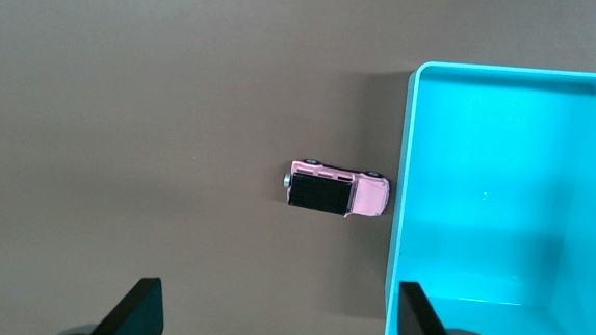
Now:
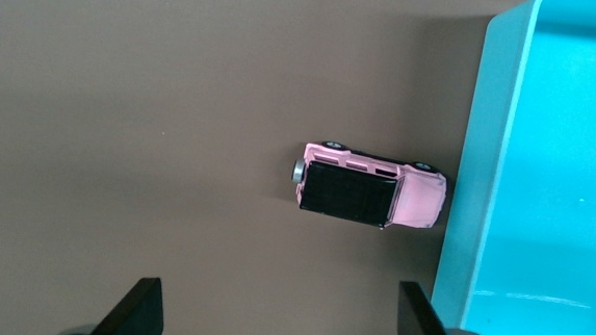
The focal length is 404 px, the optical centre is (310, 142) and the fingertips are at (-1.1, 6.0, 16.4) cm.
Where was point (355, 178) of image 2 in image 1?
[324, 183]
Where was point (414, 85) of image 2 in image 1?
[364, 119]
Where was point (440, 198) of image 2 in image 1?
[384, 195]
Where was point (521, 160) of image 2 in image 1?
[434, 168]
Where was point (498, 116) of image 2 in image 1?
[407, 140]
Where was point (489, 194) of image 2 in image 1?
[402, 192]
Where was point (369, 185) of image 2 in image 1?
[333, 187]
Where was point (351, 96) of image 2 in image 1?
[321, 128]
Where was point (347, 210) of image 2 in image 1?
[320, 205]
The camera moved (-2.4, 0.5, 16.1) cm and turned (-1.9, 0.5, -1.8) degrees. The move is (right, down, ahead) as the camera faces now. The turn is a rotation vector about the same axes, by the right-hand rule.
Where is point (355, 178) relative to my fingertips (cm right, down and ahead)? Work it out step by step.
Same point in image 1: (324, 183)
Lens distortion: small
With the camera's turn undone = (324, 183) rotated by (1.9, -0.5, 1.8) degrees = (319, 170)
Disparity in x = 319 - 355 = -36 px
Pixels from centre = 319 - 310 = 9 px
Depth = (focal length * move right - pixels from centre * move ahead) / disparity = (404 * (-2.4) - 9 * 16.1) / (-36) = (-969.6 - 144.9) / (-36) = -1114.5 / (-36) = 31.0 cm
Right of the camera = (x - centre x) * depth / focal length = (355 - 310) * 31.0 / 404 = 3.5 cm
Down from the camera = (y - centre y) * depth / focal length = (178 - 142) * 31.0 / 404 = 2.8 cm
From the fingertips = (right, down, depth) - fingertips = (3.5, 2.8, 31.0) - (-1.1, 6.0, 16.4) = (4.6, -3.2, 14.6) cm
Would the fingertips close on that exact spot? no
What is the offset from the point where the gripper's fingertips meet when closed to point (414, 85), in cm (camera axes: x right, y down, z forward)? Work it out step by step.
Same point in image 1: (364, 119)
Lens distortion: small
With the camera's turn undone = (364, 119) rotated by (1.9, -0.5, 1.8) degrees = (361, 107)
Disparity in x = 361 - 414 = -53 px
Pixels from centre = 361 - 310 = 51 px
Depth = (focal length * move right - pixels from centre * move ahead) / disparity = (404 * (-2.4) - 51 * 16.1) / (-53) = (-969.6 - 821.1) / (-53) = -1790.7 / (-53) = 33.8 cm
Right of the camera = (x - centre x) * depth / focal length = (414 - 310) * 33.8 / 404 = 8.7 cm
Down from the camera = (y - centre y) * depth / focal length = (85 - 142) * 33.8 / 404 = -4.8 cm
From the fingertips = (right, down, depth) - fingertips = (8.7, -4.8, 33.8) - (-1.1, 6.0, 16.4) = (9.8, -10.8, 17.4) cm
Would the fingertips close on that exact spot? no
